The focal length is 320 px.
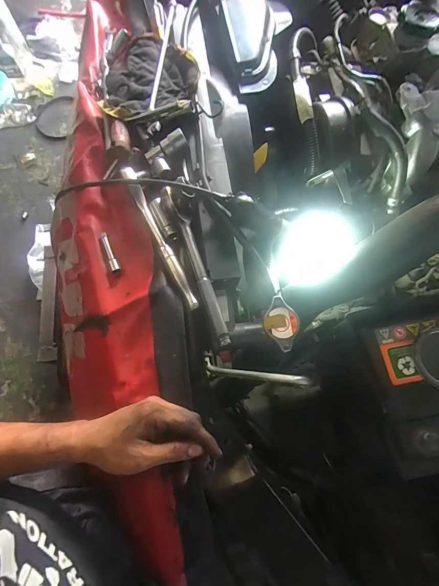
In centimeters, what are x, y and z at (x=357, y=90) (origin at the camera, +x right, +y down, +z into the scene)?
(21.8, -31.8, 50.1)

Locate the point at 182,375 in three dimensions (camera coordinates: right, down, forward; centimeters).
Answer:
(-4.7, 10.6, 40.8)

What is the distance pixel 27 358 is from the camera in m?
1.36

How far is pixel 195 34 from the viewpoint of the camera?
594mm

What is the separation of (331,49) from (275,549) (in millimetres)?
738

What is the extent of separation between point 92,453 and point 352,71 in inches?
25.13

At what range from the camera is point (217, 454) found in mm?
353

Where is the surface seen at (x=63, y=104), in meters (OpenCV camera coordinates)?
(-0.797, -0.962, 1.621)

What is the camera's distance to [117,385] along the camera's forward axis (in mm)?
433

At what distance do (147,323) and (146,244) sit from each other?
0.12 metres

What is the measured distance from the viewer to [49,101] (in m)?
1.63

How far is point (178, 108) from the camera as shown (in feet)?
1.57

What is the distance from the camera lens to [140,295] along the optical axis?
1.437 feet

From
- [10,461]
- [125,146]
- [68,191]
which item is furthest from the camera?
[68,191]

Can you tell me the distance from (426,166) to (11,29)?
5.645 feet

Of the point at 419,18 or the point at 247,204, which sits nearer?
the point at 247,204

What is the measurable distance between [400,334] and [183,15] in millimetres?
685

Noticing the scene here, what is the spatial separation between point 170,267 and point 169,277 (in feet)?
0.04

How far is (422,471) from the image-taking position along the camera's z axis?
0.35 metres

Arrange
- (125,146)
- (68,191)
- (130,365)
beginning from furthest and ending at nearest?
(68,191)
(125,146)
(130,365)

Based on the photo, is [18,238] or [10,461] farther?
[18,238]

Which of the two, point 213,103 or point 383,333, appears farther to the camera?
point 213,103

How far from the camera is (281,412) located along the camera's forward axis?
633 millimetres
